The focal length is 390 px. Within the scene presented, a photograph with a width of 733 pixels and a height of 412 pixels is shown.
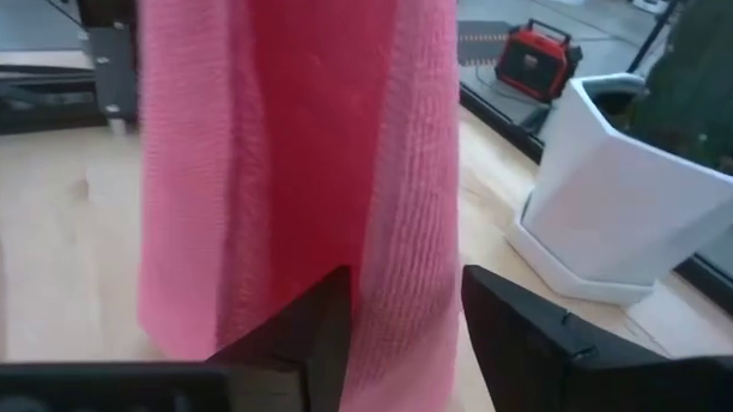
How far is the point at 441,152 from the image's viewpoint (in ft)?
0.30

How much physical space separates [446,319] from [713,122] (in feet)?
0.81

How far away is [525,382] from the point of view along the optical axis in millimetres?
71

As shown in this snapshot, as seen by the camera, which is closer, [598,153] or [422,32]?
[422,32]

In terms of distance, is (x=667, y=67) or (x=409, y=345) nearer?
(x=409, y=345)

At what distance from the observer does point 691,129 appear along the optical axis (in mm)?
246

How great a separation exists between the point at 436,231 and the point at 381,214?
0.01 metres

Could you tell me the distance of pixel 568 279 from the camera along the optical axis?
0.31m

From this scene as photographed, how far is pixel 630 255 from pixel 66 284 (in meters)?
0.38

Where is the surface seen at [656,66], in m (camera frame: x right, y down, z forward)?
(0.196, -0.094, 0.258)

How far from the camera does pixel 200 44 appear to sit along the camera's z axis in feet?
0.36

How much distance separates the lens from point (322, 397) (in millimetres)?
69

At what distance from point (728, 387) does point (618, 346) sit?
0.03m

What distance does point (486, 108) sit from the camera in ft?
1.71

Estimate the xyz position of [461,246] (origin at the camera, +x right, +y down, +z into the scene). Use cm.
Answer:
(8.2, 3.5, 33.5)

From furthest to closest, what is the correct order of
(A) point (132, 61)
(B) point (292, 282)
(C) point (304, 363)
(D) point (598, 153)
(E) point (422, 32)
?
(A) point (132, 61)
(D) point (598, 153)
(B) point (292, 282)
(E) point (422, 32)
(C) point (304, 363)

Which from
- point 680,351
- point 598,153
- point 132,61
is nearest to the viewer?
point 598,153

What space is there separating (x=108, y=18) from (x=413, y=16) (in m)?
0.36

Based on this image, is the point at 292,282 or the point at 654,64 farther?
the point at 654,64

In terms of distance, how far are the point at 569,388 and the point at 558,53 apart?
296.5 cm

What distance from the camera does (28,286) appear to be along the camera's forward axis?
23.8 centimetres

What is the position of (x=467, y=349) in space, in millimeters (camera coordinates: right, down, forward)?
(69, 98, 263)

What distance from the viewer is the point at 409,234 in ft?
0.31
